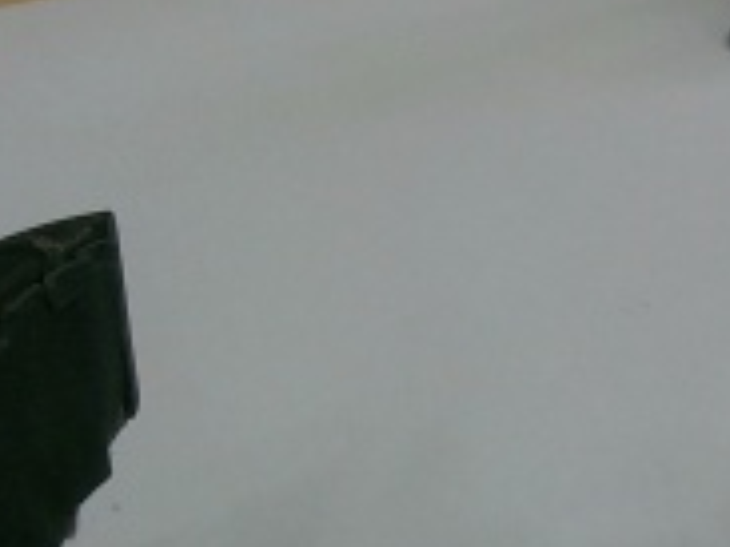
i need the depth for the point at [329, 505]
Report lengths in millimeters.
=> 187
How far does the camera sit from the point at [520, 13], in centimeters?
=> 35.6
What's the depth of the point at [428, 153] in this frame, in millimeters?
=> 282
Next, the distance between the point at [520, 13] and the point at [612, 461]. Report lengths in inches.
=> 8.9
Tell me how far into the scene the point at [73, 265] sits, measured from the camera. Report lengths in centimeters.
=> 8.2
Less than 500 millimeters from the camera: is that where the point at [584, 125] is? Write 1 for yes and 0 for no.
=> 1
